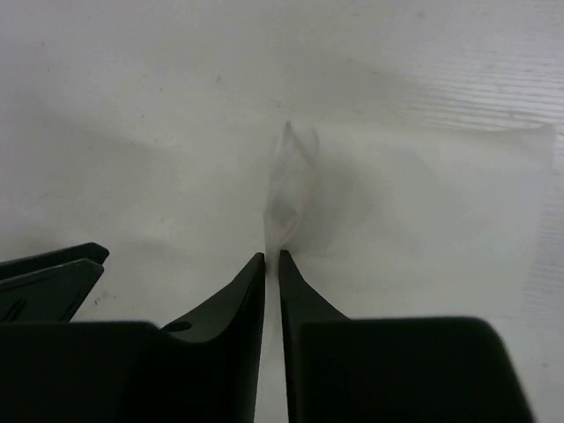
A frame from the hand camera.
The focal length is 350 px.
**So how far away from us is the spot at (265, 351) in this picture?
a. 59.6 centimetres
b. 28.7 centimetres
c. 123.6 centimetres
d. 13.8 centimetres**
b. 28.7 centimetres

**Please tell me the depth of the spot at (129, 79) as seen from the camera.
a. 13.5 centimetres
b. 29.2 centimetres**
b. 29.2 centimetres

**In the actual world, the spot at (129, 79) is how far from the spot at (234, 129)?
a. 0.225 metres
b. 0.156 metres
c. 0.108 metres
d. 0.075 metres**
c. 0.108 metres

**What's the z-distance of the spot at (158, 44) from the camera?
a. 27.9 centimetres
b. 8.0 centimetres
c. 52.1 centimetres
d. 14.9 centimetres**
a. 27.9 centimetres

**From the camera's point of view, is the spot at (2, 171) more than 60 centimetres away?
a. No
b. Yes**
a. No

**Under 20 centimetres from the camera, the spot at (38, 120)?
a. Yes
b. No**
b. No

